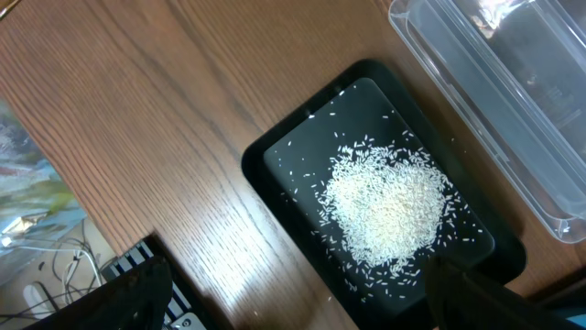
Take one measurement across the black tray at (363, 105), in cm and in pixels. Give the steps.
Real span ≈ 20.5 cm
Edge pixels: (311, 264), (454, 156)
Apparent span = √((454 − 311)² + (264 − 156)²) = 179 px
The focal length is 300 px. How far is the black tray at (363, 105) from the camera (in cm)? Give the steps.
Depth = focal length × real span / apparent span = 300 × 20.5 / 179 = 34.4 cm
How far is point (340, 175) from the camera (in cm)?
35.0
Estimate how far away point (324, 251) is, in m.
0.357
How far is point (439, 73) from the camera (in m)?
0.331
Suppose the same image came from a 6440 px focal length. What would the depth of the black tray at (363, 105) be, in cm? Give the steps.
Depth = focal length × real span / apparent span = 6440 × 20.5 / 179 = 737.5 cm
